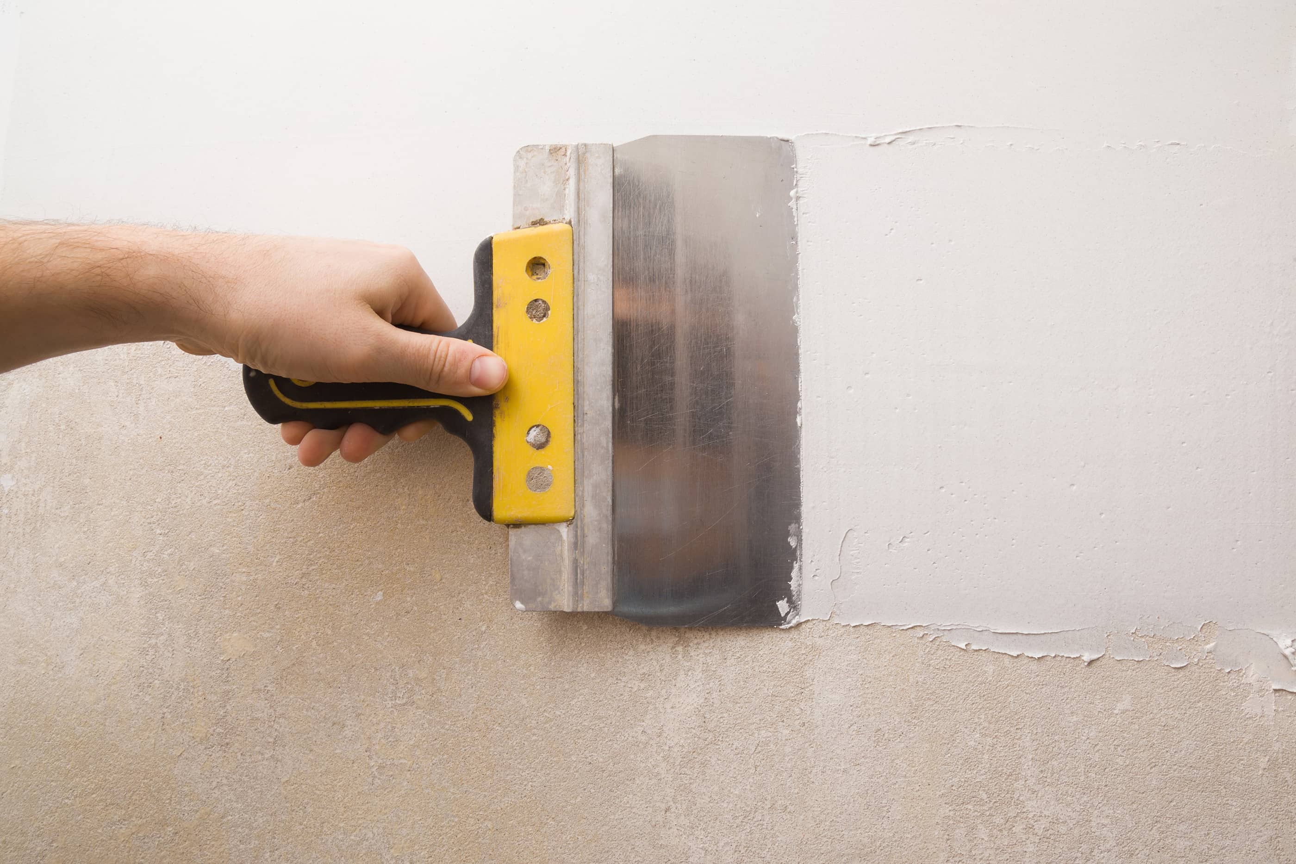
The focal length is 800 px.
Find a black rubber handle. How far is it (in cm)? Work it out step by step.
Location: (398, 395)
Opposite edges: (258, 413), (494, 398)
Size in pixels = sqrt((494 - 258)^2 + (413 - 398)^2) = 236 px
True size ≈ 11.9 cm
Depth = focal length * true size / size in pixels = 800 * 11.9 / 236 = 40.3 cm
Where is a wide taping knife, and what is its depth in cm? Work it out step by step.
Location: (629, 381)
Opposite edges: (617, 614), (640, 140)
Size in pixels = sqrt((640 - 617)^2 + (614 - 140)^2) = 475 px
True size ≈ 24.9 cm
Depth = focal length * true size / size in pixels = 800 * 24.9 / 475 = 41.9 cm
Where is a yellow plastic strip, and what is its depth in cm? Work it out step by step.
Location: (535, 377)
Opposite edges: (533, 229), (535, 522)
Size in pixels = sqrt((535 - 533)^2 + (522 - 229)^2) = 293 px
True size ≈ 14.9 cm
Depth = focal length * true size / size in pixels = 800 * 14.9 / 293 = 40.7 cm
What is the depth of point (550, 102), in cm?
46.8
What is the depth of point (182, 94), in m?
0.487
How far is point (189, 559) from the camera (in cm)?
46.5
